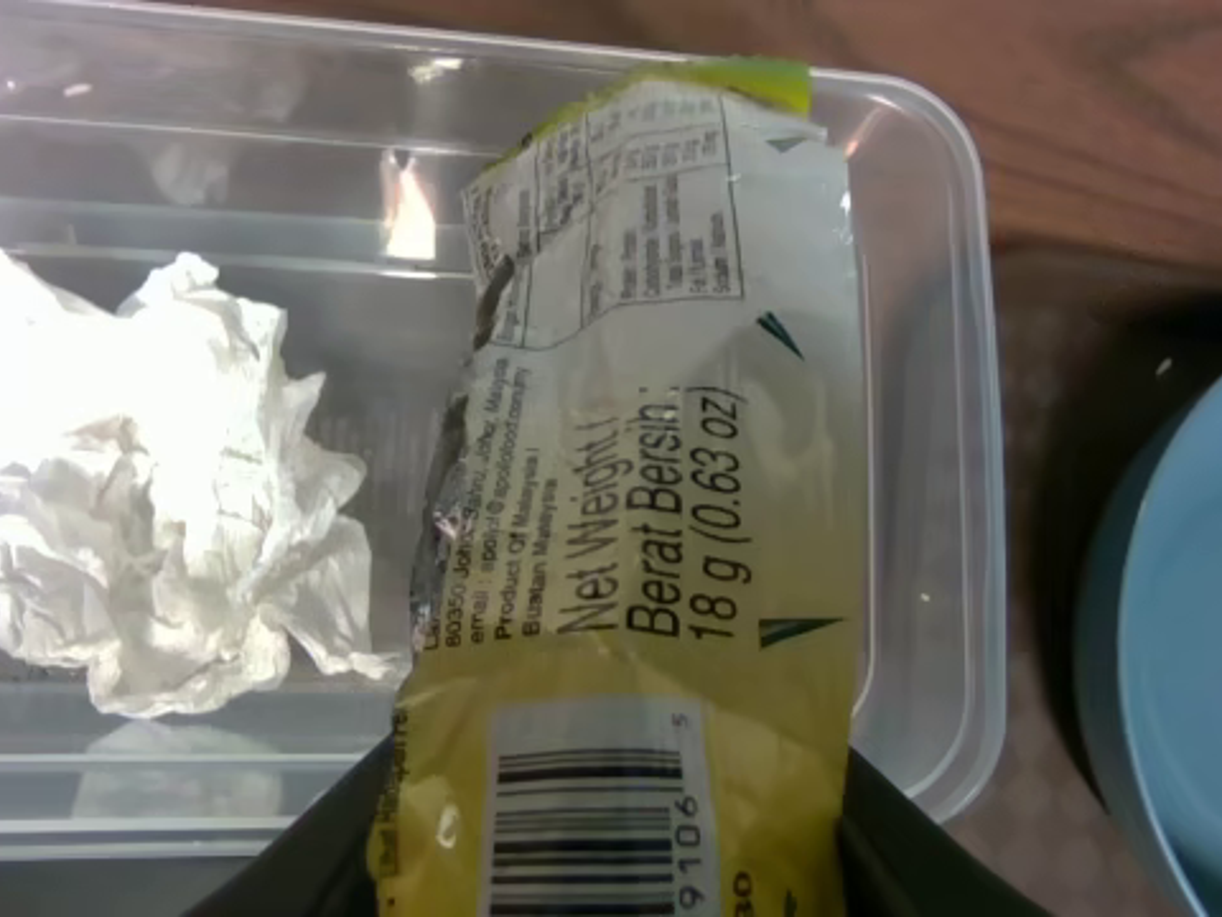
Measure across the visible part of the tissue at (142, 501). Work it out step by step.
Physical size ≈ 10.4 cm
Opposite edges: (127, 717), (160, 267)
Apparent size = √((160 − 127)² + (717 − 267)²) = 451 px
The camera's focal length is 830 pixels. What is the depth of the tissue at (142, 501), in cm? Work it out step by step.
Distance from the camera = focal length × physical size ÷ apparent size = 830 × 10.4 ÷ 451 = 19.1 cm
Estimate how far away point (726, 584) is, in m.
0.07
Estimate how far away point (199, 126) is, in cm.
22.3
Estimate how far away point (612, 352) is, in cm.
7.9
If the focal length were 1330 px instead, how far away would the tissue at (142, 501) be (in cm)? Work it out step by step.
Distance from the camera = focal length × physical size ÷ apparent size = 1330 × 10.4 ÷ 451 = 30.7 cm
